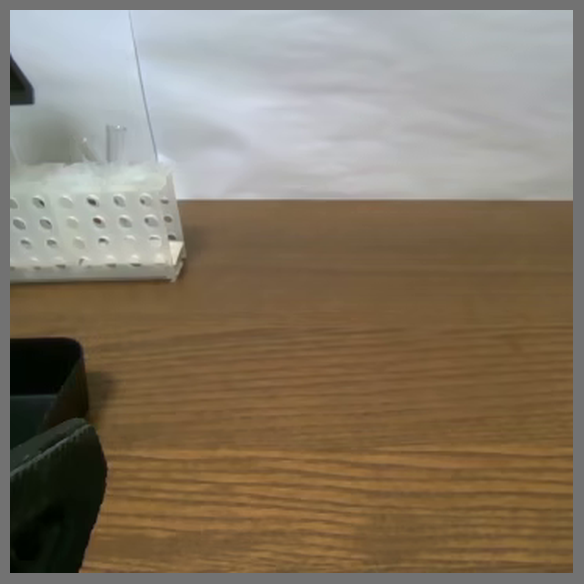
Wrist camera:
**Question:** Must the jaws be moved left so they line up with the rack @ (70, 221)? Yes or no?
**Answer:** Yes

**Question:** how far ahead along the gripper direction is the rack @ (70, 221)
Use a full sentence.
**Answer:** Along the tool axis, the rack @ (70, 221) sits beyond the tool tip by 33.5 centimetres.

